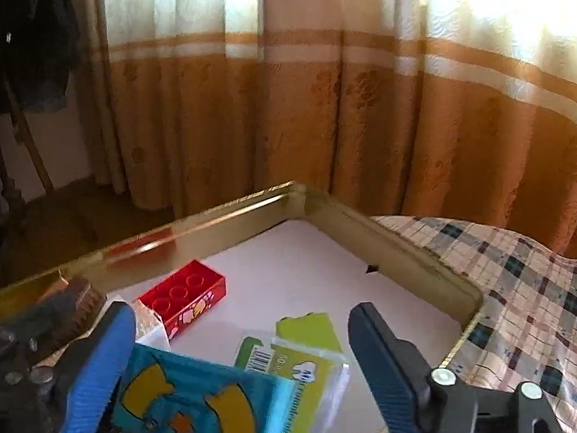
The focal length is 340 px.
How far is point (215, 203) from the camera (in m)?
1.122
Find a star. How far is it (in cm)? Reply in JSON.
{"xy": [179, 423], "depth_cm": 10.7}
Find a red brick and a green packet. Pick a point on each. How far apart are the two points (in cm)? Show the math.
Red brick: at (181, 294), depth ≈ 22.4 cm
Green packet: at (307, 365), depth ≈ 13.2 cm
Gap across the image ≈ 7.0 cm
Depth gap = 22.4 - 13.2 = 9.2 cm
Straight-line distance = √(gap across the image² + depth gap²) = √(7.0² + 9.2²) = 11.6 cm
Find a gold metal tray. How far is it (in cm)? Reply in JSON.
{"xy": [401, 261], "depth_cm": 23.5}
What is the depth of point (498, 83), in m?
0.410
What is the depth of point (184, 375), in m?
0.115
